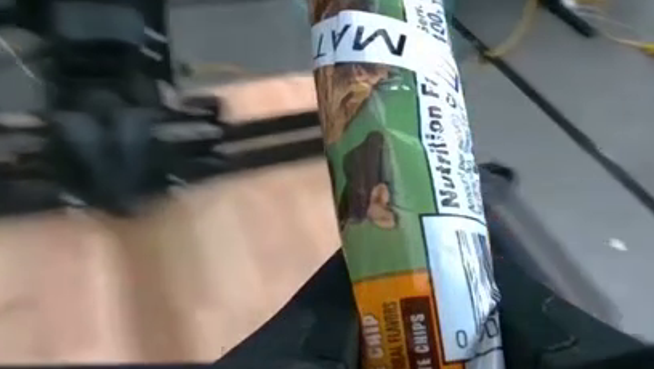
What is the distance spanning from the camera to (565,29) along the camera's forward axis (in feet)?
9.618

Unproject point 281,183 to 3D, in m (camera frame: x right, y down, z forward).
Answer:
(-0.053, -0.002, 0.625)

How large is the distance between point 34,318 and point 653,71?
3067mm

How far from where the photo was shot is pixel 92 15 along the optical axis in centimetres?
36.9

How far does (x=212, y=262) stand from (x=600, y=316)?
14.68 inches

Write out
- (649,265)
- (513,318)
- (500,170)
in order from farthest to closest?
(649,265)
(500,170)
(513,318)

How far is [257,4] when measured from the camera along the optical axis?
9.122 ft

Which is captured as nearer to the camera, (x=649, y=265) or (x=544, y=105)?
(x=649, y=265)

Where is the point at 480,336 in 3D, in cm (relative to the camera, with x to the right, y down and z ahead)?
(2.0, 2.0, 6.9)

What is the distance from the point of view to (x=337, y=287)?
78 millimetres

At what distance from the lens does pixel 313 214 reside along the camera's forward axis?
1.948 ft

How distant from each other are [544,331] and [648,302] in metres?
1.839

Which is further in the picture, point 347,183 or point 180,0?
point 180,0

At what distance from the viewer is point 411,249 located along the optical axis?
0.071 m

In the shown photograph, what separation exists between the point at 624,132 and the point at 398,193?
256.1 cm

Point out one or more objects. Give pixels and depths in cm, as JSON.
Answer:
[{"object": "green-and-orange granola bar", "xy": [388, 113], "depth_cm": 7.6}]

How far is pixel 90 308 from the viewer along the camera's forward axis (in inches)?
19.30

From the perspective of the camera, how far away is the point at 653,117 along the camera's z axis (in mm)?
2355
